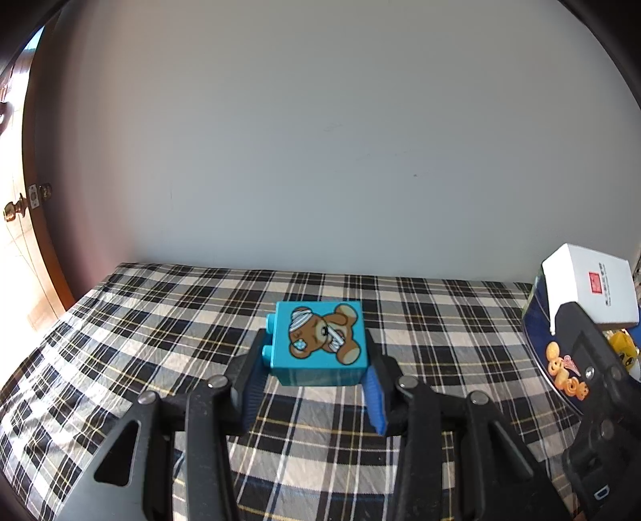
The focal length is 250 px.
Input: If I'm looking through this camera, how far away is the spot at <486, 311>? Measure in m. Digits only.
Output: 0.246
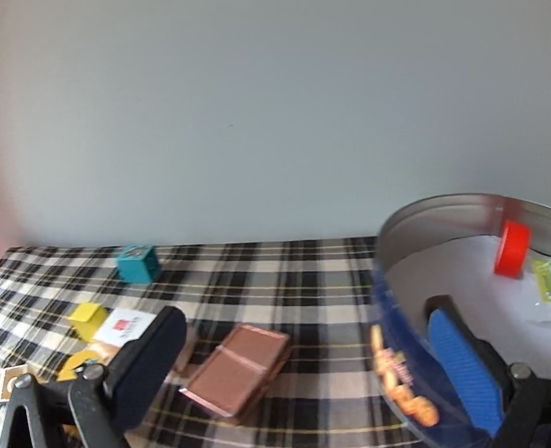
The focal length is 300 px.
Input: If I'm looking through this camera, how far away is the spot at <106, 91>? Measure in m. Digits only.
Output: 0.300
